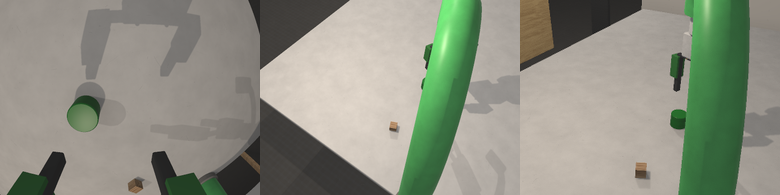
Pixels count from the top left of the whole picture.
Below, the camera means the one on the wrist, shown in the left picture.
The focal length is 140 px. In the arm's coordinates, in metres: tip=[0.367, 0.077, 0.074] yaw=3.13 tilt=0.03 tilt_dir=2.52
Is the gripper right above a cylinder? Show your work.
Cylinder: at (84, 114)
Where the gripper would land: (109, 113)
Offset right in the picture ≈ -0.034 m
Offset up in the picture ≈ 0.017 m
Picture right, in the arm's axes = (cos(yaw), sin(yaw)) = (cos(3.13), sin(3.13)) = (-1.000, 0.012)
Picture up, in the arm's axes = (-sin(yaw), cos(yaw)) = (-0.012, -1.000)
Move = offset right * picture right + offset up * picture up = -0.034 * (-1.000, 0.012) + 0.017 * (-0.012, -1.000) = (0.034, -0.017) m
New position = tip + move = (0.367, 0.077) + (0.034, -0.017) = (0.401, 0.060) m
Distance to move = sqrt(0.034^2 + (-0.017)^2) = 0.038 m
Lined up (within 0.02 m)? 0.038 >= 0.02, so no
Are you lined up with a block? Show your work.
Block: at (135, 186)
Where the gripper would land: (109, 113)
Offset right in the picture ≈ 0.050 m
Offset up in the picture ≈ -0.179 m
Picture right, in the arm's axes = (cos(yaw), sin(yaw)) = (cos(3.13), sin(3.13)) = (-1.000, 0.012)
Picture up, in the arm's axes = (-sin(yaw), cos(yaw)) = (-0.012, -1.000)
Move = offset right * picture right + offset up * picture up = 0.050 * (-1.000, 0.012) + (-0.179) * (-0.012, -1.000) = (-0.048, 0.180) m
New position = tip + move = (0.367, 0.077) + (-0.048, 0.180) = (0.319, 0.257) m
Distance to move = sqrt((-0.048)^2 + 0.180^2) = 0.186 m
Lined up (within 0.02 m)? 0.186 >= 0.02, so no
